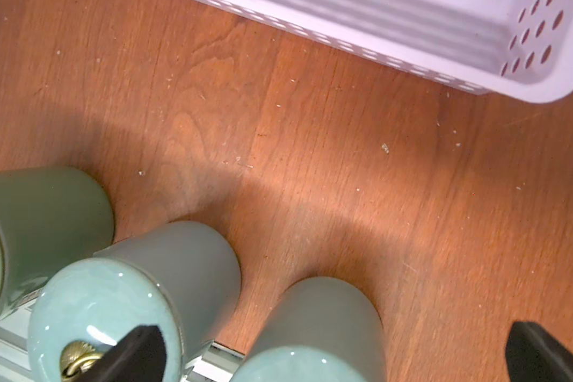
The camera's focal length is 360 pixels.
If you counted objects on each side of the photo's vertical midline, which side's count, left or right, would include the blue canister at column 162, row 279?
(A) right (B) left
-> B
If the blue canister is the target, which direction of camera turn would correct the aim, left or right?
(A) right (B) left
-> B
